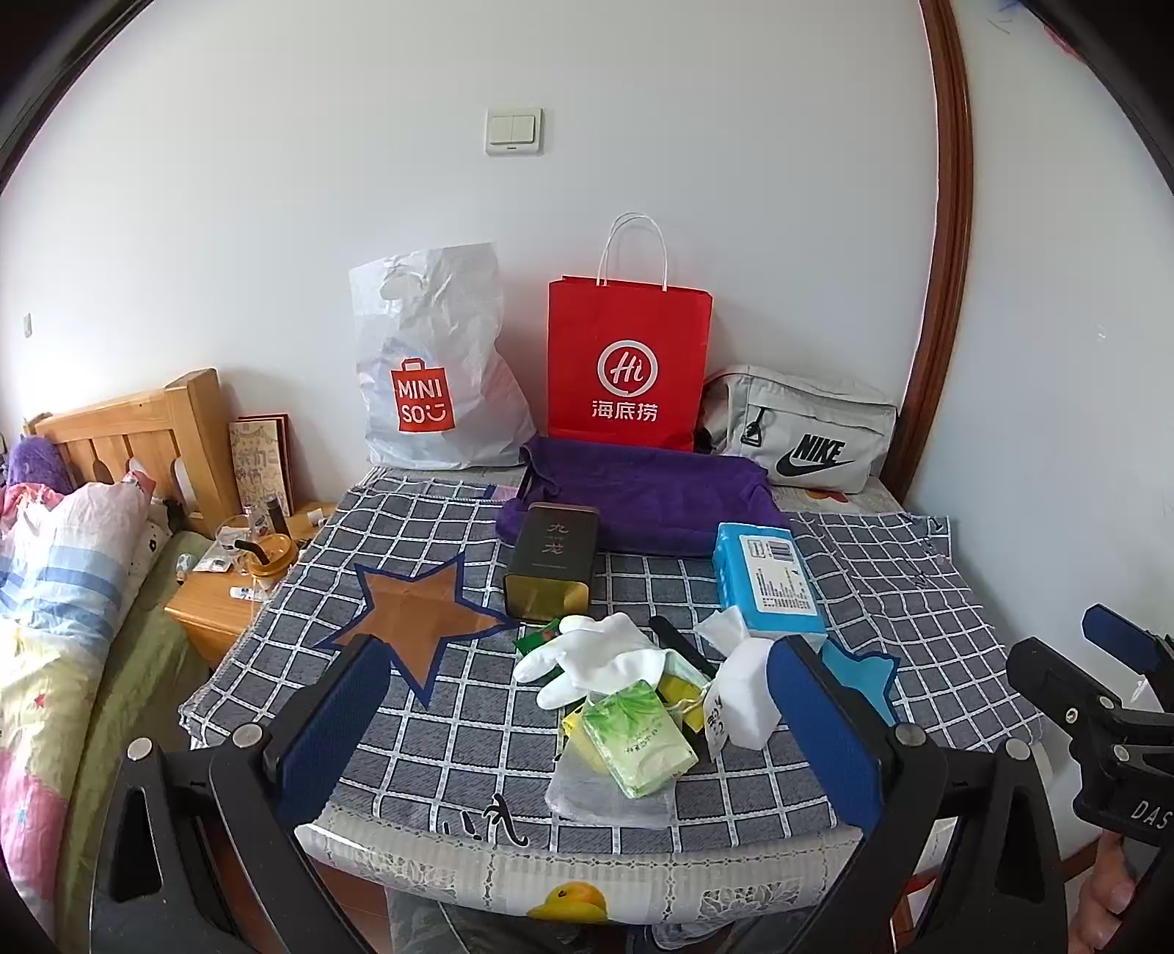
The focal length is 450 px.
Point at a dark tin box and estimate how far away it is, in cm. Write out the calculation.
Pixel: (551, 562)
Opposite edges: (508, 560), (593, 569)
Size in pixels = sqrt((593 - 508)**2 + (569 - 560)**2) = 85 px
True size ~ 7.8 cm
Distance = focal length * true size / size in pixels = 450 * 7.8 / 85 = 41.3 cm
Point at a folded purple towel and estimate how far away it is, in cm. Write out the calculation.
Pixel: (646, 492)
Opposite edges: (518, 490), (779, 509)
Size in pixels = sqrt((779 - 518)**2 + (509 - 490)**2) = 262 px
True size ~ 34.9 cm
Distance = focal length * true size / size in pixels = 450 * 34.9 / 262 = 59.9 cm
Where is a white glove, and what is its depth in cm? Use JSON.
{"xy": [595, 657], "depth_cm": 34.4}
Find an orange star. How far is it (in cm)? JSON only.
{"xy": [419, 624], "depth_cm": 40.9}
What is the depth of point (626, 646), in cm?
36.7
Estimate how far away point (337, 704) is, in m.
0.079
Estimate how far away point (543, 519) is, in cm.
46.7
